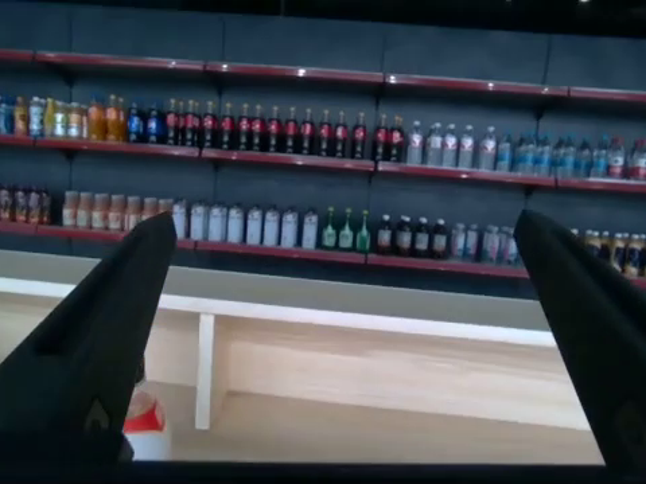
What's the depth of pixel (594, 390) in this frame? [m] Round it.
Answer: 0.09 meters
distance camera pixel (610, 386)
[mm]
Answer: 83 millimeters
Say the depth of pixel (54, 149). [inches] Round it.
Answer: 80 inches
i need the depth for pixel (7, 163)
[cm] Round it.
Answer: 208 centimeters
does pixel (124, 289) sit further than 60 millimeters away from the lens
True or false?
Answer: True
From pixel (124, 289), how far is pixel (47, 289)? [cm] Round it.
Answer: 50 centimeters
